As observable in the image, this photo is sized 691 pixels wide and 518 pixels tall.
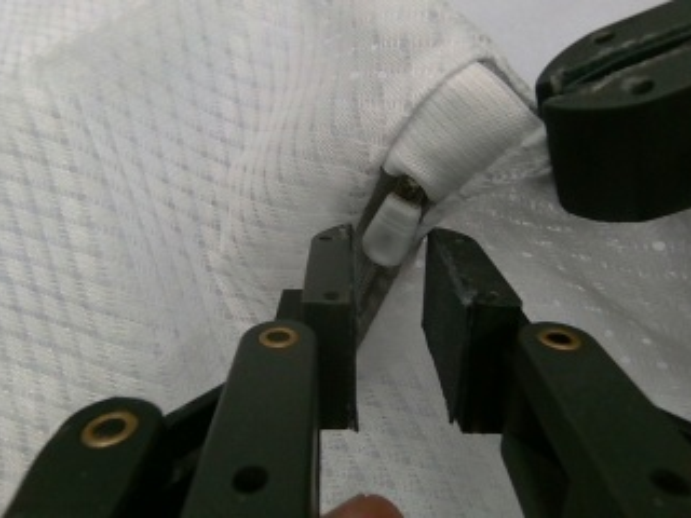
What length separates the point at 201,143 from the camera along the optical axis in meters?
0.172

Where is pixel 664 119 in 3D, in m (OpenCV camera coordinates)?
(0.057, -0.025, 0.084)

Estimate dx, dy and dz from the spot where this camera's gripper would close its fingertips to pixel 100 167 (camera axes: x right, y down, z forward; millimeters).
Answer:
(-95, -34, 52)

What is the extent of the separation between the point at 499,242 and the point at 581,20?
0.167m

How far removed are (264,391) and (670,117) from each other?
84 mm

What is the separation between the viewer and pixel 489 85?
0.350 feet

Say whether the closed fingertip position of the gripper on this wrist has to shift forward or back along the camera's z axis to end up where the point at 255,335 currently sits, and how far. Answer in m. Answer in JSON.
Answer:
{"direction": "back", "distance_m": 0.037}

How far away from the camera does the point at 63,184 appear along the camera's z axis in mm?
158

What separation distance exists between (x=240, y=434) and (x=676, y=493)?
4.7 cm

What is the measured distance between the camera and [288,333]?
7.5 cm

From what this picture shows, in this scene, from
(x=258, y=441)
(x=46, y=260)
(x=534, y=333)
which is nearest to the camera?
(x=258, y=441)

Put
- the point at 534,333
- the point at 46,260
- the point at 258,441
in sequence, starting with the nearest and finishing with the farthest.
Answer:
the point at 258,441 → the point at 534,333 → the point at 46,260

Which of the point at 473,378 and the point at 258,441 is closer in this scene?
the point at 258,441

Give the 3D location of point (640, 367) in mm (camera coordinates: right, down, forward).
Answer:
(99, 37, 157)

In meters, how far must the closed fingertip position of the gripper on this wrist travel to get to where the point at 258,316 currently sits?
0.060

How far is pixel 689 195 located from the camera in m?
0.094

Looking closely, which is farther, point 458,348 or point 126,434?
point 458,348

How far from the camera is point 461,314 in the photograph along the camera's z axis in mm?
80

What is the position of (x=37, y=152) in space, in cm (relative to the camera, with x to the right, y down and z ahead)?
(-10.7, -3.7, 16.2)

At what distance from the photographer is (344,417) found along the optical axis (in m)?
0.081

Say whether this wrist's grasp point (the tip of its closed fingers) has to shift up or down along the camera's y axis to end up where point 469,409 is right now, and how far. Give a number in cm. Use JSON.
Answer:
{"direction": "down", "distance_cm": 2.4}

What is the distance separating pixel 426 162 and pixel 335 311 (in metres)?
0.054

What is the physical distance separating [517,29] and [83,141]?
8.44 inches

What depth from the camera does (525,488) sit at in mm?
69

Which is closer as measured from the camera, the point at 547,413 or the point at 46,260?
the point at 547,413

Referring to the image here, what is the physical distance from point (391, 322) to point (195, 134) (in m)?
0.099

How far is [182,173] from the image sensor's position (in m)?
0.168
